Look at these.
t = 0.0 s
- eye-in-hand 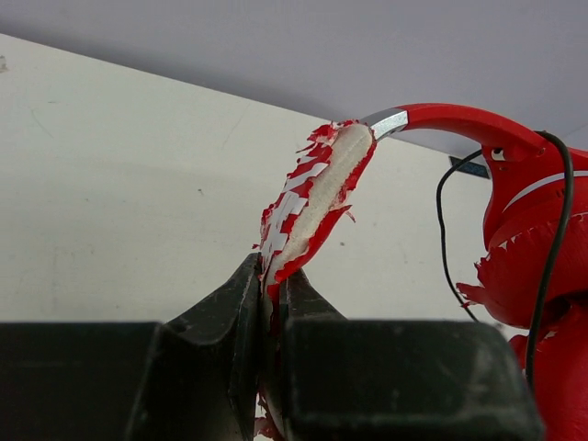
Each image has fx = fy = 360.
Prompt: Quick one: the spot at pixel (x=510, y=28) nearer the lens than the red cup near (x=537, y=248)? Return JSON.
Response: {"value": false}

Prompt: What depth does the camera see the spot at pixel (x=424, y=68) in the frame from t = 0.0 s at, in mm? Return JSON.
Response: {"value_mm": 509}

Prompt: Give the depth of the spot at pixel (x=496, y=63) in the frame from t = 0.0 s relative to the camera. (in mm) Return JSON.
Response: {"value_mm": 505}

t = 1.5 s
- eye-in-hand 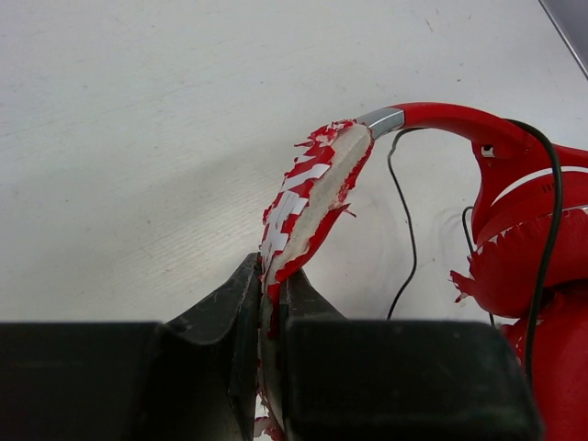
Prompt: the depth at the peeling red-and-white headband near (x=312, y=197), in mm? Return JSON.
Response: {"value_mm": 113}

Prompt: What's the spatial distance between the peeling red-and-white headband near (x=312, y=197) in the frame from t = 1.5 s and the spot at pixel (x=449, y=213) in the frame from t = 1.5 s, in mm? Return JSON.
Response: {"value_mm": 275}

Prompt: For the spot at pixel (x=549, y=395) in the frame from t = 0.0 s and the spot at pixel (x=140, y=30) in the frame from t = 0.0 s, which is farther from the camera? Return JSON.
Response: {"value": "spot at pixel (x=140, y=30) in the frame from t = 0.0 s"}

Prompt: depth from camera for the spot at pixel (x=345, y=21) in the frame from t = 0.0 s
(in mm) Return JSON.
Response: {"value_mm": 434}

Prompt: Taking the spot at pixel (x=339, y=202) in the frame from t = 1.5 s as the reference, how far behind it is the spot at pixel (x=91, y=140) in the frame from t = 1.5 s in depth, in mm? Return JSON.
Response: {"value_mm": 148}

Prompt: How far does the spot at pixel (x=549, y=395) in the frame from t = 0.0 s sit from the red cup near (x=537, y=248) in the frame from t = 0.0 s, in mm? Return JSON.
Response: {"value_mm": 57}

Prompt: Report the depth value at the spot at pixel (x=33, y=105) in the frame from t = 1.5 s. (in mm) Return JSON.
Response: {"value_mm": 259}

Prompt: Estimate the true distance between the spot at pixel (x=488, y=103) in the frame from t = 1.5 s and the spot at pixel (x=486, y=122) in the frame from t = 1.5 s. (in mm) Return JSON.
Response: {"value_mm": 307}

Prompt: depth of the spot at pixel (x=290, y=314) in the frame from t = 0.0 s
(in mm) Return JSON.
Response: {"value_mm": 83}

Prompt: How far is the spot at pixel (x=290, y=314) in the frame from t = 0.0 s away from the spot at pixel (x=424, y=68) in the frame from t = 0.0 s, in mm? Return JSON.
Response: {"value_mm": 527}

